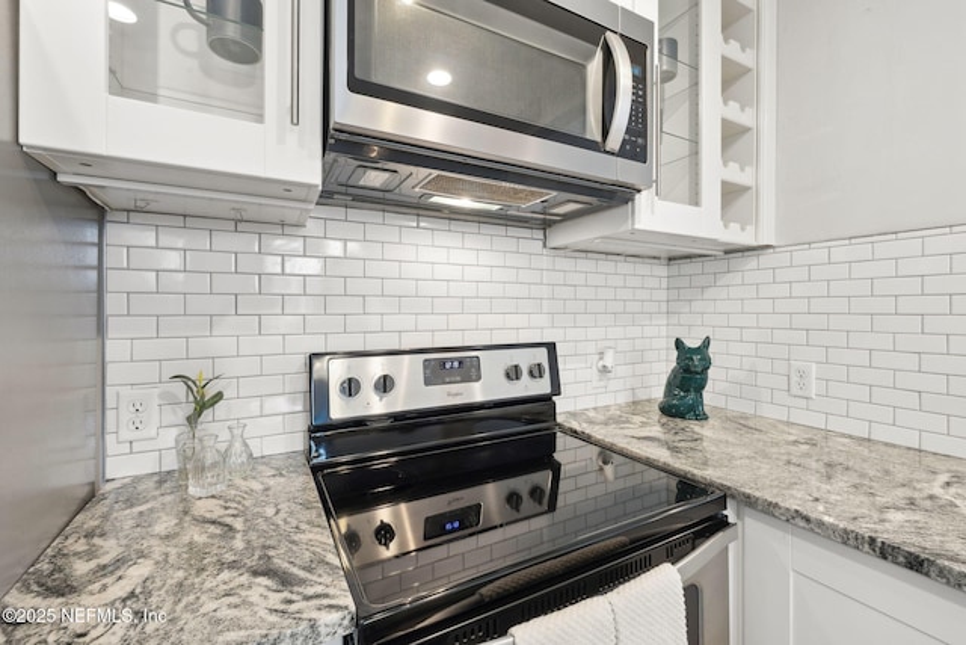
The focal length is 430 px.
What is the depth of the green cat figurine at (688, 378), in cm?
149.2
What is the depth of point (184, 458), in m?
0.953
